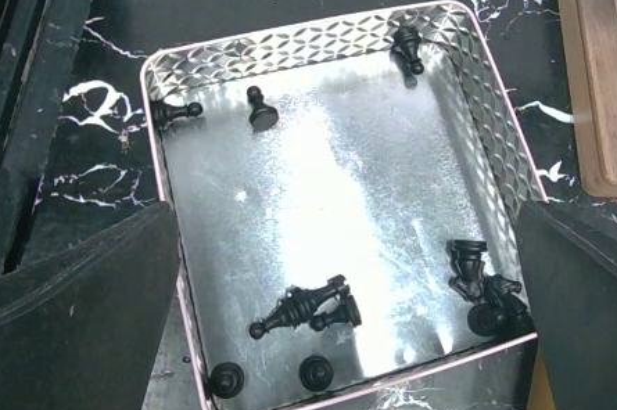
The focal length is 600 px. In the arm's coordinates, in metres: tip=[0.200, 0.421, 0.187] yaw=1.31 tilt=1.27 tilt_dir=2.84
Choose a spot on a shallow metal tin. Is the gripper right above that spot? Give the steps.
Shallow metal tin: at (323, 29)
Where the gripper would land: (304, 296)
Gap right in the image ≈ 0.004 m
Gap up in the image ≈ 0.131 m
Image right, in the arm's axes = (cos(yaw), sin(yaw)) = (cos(1.31), sin(1.31)) = (0.258, 0.966)
Image up, in the arm's axes = (-sin(yaw), cos(yaw)) = (-0.966, 0.258)
Move = gap right × image right + gap up × image up = 0.004 × (0.258, 0.966) + 0.131 × (-0.966, 0.258) = (-0.126, 0.038) m
New position = tip + move = (0.200, 0.421) + (-0.126, 0.038) = (0.074, 0.459) m
Distance to move = √((-0.126)² + 0.038²) = 0.132 m
Lined up (within 0.02 m)? 0.132 ≥ 0.02, so no
